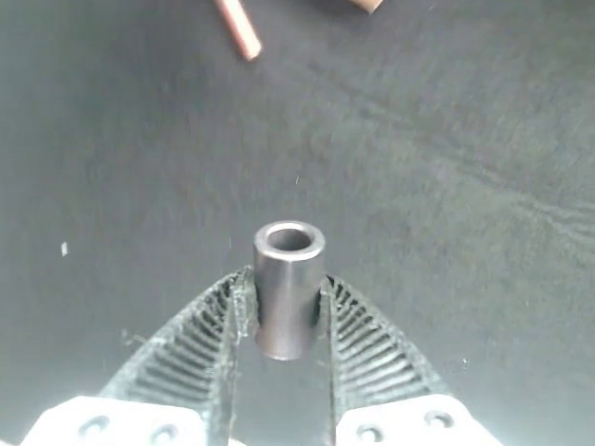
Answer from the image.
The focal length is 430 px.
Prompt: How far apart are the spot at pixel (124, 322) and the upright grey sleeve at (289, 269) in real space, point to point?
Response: 0.162 m

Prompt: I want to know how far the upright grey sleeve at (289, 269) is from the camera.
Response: 0.115 m

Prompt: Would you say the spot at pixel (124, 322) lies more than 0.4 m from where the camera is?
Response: No

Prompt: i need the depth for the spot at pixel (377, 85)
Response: 0.244 m

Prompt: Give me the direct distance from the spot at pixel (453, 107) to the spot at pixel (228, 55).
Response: 0.131 m

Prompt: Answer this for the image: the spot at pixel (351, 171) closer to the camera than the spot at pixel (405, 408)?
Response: No

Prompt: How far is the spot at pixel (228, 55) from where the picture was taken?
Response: 0.236 m

